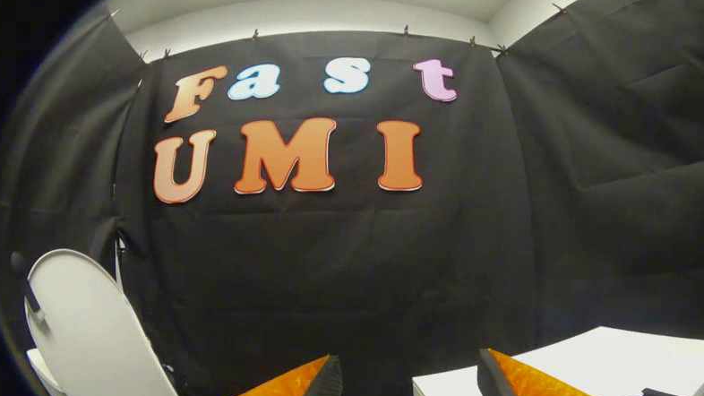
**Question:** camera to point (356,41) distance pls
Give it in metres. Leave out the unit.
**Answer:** 1.318

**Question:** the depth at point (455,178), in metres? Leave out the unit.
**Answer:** 1.135

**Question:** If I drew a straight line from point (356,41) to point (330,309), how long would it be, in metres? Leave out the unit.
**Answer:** 1.432

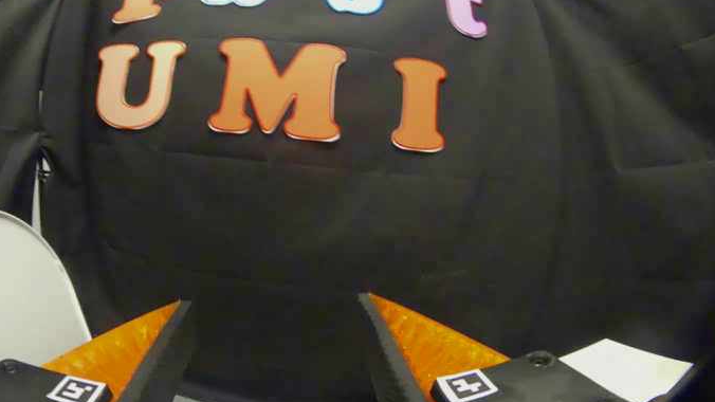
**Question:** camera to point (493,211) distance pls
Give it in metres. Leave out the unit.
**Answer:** 1.106

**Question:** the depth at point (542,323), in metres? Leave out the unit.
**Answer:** 1.156

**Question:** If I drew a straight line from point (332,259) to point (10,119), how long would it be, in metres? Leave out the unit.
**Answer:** 1.203

